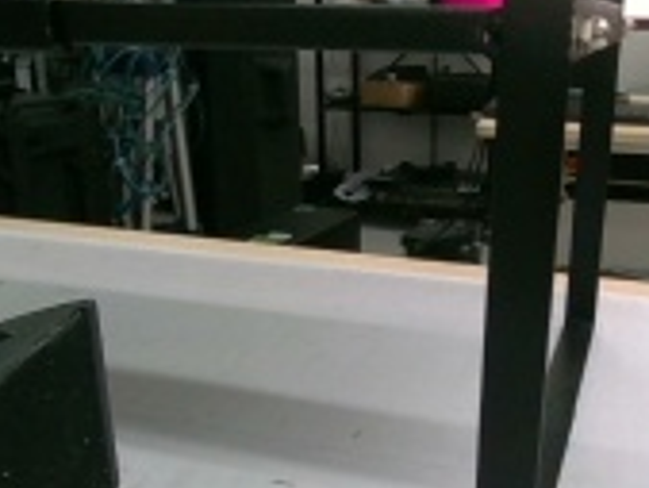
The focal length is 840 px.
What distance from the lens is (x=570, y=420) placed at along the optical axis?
0.298 meters

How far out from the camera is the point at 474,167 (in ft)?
10.947

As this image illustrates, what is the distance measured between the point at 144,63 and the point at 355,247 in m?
0.884

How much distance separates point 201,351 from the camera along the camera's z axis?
0.377 m

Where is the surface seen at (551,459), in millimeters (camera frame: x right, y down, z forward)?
(75, 71, 267)

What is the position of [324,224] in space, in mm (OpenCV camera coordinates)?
(8, -42, 1923)

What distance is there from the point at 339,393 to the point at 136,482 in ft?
0.293

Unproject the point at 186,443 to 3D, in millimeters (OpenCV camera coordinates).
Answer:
(-47, 70, 299)

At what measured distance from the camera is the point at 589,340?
373 mm

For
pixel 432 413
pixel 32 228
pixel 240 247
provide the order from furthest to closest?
pixel 32 228 → pixel 240 247 → pixel 432 413

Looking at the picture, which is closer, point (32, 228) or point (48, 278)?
point (48, 278)

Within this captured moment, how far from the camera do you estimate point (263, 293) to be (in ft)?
1.475

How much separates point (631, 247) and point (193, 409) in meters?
1.575

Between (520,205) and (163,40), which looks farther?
(163,40)

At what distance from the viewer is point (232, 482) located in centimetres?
27.2

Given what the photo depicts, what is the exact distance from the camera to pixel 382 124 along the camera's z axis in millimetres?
3480

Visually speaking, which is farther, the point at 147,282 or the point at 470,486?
the point at 147,282

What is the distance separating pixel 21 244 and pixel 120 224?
193.6cm

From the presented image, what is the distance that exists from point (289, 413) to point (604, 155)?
177 mm

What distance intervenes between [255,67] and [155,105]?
302mm

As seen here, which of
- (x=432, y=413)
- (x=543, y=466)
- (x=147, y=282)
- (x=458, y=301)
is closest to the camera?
(x=543, y=466)

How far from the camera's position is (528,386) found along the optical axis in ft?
0.615

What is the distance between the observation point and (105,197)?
2308mm
